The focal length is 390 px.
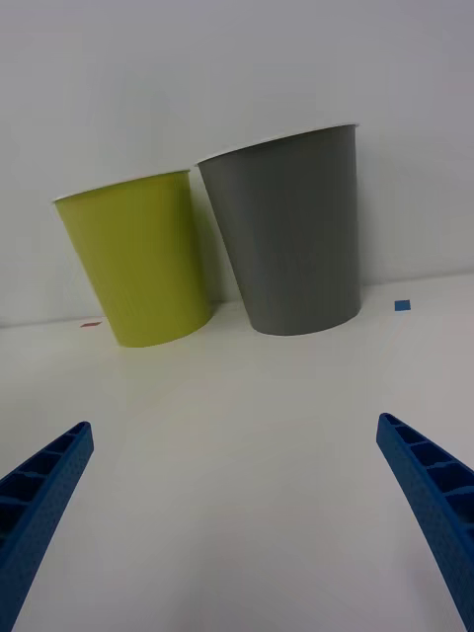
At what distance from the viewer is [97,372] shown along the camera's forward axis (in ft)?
1.708

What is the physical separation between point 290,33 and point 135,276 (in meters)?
0.383

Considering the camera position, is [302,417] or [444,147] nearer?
[302,417]

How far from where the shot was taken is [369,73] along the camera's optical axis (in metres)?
0.501

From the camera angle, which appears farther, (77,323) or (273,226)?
(77,323)

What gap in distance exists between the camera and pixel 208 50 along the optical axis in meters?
0.541

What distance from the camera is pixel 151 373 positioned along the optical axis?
1.578ft

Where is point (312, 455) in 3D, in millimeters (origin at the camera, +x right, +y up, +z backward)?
(56, -102, -282)

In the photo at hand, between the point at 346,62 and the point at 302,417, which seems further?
the point at 346,62

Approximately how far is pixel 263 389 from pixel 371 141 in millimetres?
383

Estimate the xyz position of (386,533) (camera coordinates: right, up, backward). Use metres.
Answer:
(0.083, -0.120, -0.212)

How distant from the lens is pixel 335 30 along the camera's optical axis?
1.614 feet

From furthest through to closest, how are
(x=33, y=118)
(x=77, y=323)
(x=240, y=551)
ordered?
1. (x=77, y=323)
2. (x=33, y=118)
3. (x=240, y=551)

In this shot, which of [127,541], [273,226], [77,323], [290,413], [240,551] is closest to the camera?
[240,551]

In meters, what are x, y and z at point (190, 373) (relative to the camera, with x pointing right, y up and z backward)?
(-0.054, -0.067, -0.457)

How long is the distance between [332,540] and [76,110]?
0.700 m

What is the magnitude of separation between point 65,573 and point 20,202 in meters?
0.705

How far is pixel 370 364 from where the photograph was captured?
383mm

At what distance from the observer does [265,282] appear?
1.564ft

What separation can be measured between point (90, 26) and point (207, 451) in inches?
24.88

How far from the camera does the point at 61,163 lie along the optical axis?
680 millimetres

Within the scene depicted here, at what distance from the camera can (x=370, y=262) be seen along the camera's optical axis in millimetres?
601

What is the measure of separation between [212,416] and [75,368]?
0.285 m
